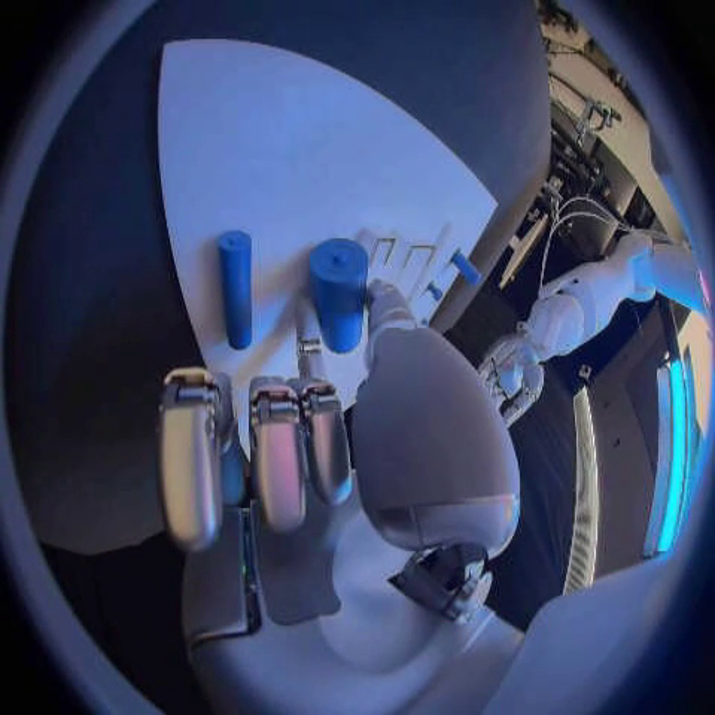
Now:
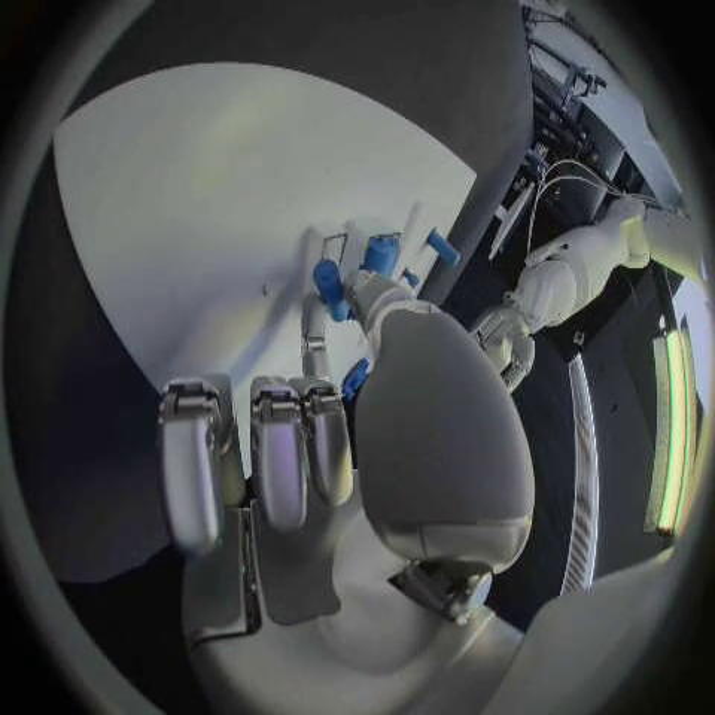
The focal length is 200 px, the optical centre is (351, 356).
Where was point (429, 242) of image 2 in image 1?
[453, 260]
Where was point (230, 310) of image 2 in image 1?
[279, 290]
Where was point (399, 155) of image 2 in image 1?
[437, 177]
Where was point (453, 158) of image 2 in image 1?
[479, 185]
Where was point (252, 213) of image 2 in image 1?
[317, 202]
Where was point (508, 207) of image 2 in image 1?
[521, 237]
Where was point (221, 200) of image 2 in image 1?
[294, 181]
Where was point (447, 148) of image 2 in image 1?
[475, 175]
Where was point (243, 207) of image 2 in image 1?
[311, 194]
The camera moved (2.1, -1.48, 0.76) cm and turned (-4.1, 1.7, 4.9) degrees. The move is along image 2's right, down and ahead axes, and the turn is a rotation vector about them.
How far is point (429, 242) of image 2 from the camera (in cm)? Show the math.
Match in image 1: (453, 260)
Lens distortion: too large to triangulate
Estimated depth ≈ 21.6 cm
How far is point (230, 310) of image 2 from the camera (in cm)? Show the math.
Match in image 1: (279, 290)
Lens distortion: too large to triangulate
Estimated depth ≈ 10.2 cm
